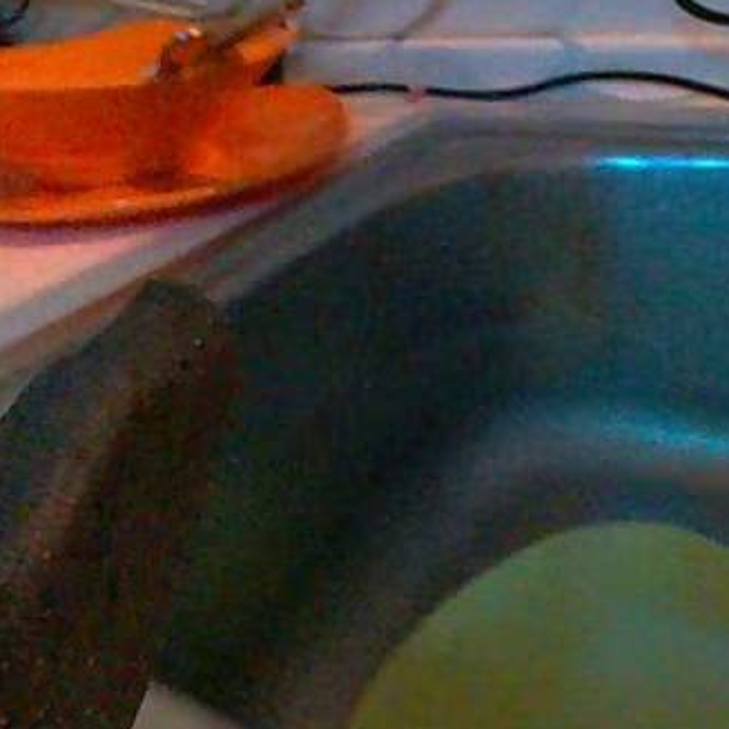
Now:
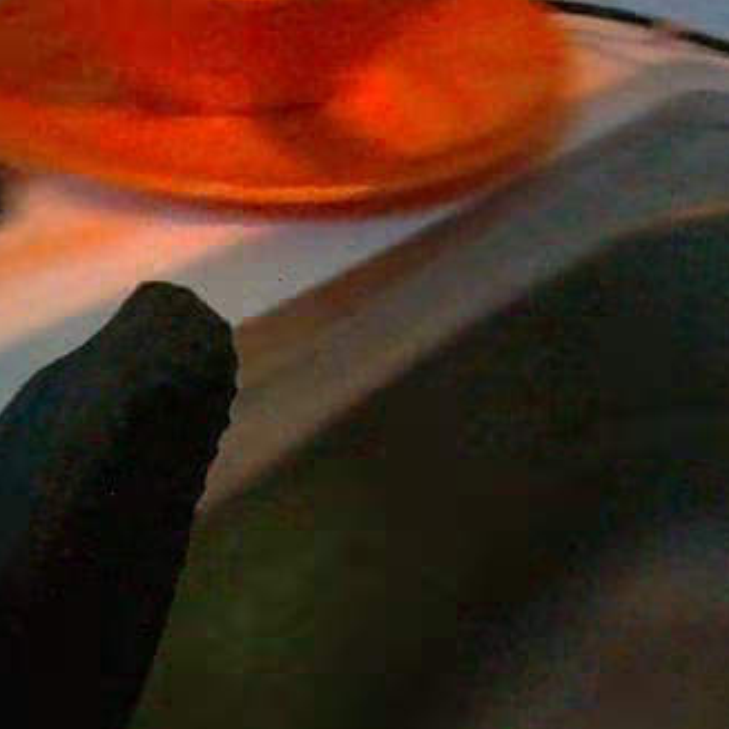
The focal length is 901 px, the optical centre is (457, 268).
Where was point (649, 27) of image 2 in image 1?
[399, 91]
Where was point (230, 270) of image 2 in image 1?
[141, 250]
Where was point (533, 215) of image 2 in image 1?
[340, 195]
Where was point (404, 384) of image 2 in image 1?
[272, 281]
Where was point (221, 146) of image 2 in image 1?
[112, 199]
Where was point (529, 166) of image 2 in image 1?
[332, 174]
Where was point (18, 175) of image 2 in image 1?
out of view
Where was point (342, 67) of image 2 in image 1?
[188, 135]
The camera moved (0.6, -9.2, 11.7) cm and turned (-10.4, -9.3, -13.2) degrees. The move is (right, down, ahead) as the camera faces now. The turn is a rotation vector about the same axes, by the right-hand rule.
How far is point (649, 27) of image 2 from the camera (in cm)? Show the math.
Match in image 1: (399, 91)
Lens distortion: small
Without the rotation = (399, 91) rotated by (10.4, 9.3, 13.2) degrees = (610, -80)
Shift in y = -80 − 27 = -107 px
Pixels from centre = -80 − 268 = -348 px
Depth = (focal length × move down − pixels from centre × move ahead) / shift = (901 × (-9.2) − (-348) × 11.7) / (-107) = (-8289.2 − (-4071.6)) / (-107) = -4217.6 / (-107) = 39.4 cm
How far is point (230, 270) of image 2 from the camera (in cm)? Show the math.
Match in image 1: (141, 250)
Lens distortion: small
Without the rotation = (141, 250) rotated by (10.4, 9.3, 13.2) degrees = (321, 34)
Shift in y = 34 − 270 = -236 px
Pixels from centre = 34 − 268 = -234 px
Depth = (focal length × move down − pixels from centre × move ahead) / shift = (901 × (-9.2) − (-234) × 11.7) / (-236) = (-8289.2 − (-2737.8)) / (-236) = -5551.4 / (-236) = 23.5 cm
